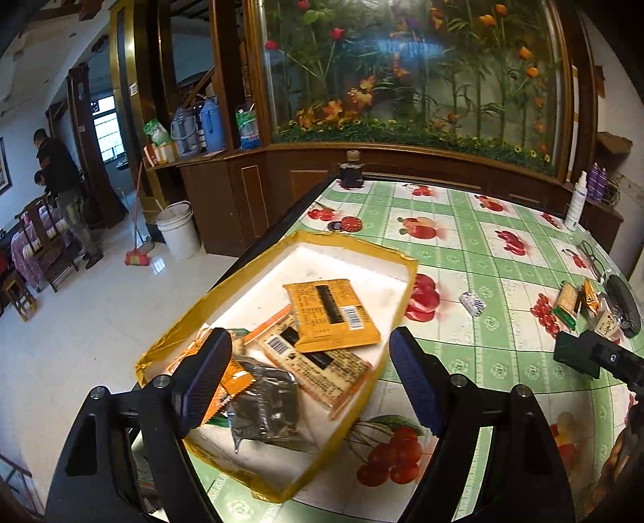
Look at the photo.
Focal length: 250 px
Looking at this photo, what's the depth of point <426, 225>, in millimetres? No need to be exact. 434
Calculate the distance from point <339, 128> to point <426, 225>. [millimetres] No need to be exact. 1007
State how much farther from the camera point <175, 284> is than point <339, 128>. [millimetres] No need to be exact. 371
Guess how far point <300, 356> is from the lens. [millimetres] No need to be exact. 219
Which one is less deep in the scene, point <143, 228> or point <283, 338>? point <283, 338>
Camera distance of point <119, 118>, in millimetres? No need to be exact. 1389
What is the Euclidean distance between point <119, 118> and point <300, 356>, in millimetres? No need to be exact. 2420
